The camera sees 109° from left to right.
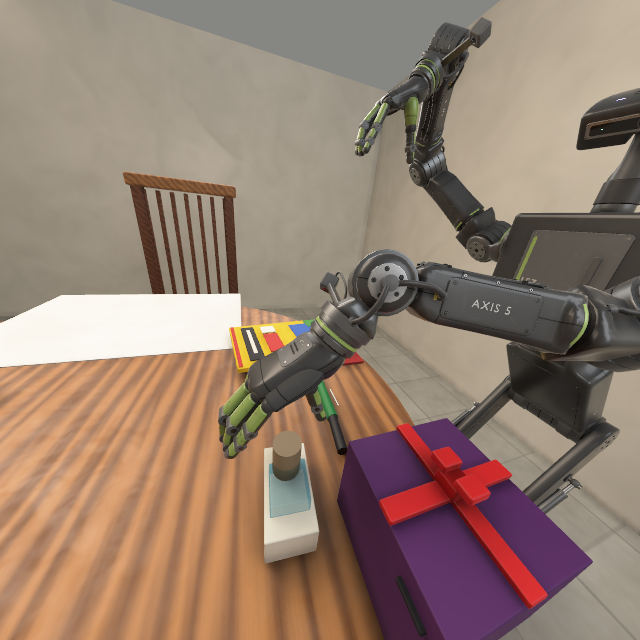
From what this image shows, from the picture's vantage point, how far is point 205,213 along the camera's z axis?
2491 mm

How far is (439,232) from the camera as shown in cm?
199.1

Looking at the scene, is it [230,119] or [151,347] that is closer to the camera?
[151,347]

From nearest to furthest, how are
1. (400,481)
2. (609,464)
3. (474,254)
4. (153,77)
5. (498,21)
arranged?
(400,481), (474,254), (609,464), (498,21), (153,77)

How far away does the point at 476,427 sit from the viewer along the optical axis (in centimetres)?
93.4

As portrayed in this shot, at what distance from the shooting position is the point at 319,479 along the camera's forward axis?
0.40 metres

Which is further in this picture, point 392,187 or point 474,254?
point 392,187

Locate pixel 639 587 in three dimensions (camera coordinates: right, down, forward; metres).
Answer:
(1.235, 1.034, 0.873)

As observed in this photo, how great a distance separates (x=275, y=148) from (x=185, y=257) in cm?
157.0

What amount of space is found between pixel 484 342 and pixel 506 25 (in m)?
2.06

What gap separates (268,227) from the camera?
9.007 feet

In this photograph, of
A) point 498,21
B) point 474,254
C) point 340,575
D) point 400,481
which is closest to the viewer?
point 400,481

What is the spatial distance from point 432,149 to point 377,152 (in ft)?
8.78

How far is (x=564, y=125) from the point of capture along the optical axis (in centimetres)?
120.7

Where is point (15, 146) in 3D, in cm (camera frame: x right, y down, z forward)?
(-255.3, -145.4, 189.3)

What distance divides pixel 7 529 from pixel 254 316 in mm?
784

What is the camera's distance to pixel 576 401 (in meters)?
0.63

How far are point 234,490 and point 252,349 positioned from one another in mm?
390

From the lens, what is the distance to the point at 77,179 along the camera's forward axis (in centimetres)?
208.2

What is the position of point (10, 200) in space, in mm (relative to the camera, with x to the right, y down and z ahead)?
(-2750, -1062, 2006)

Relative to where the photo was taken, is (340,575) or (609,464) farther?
(609,464)

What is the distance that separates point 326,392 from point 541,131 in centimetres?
192.9

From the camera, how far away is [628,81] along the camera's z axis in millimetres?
1006
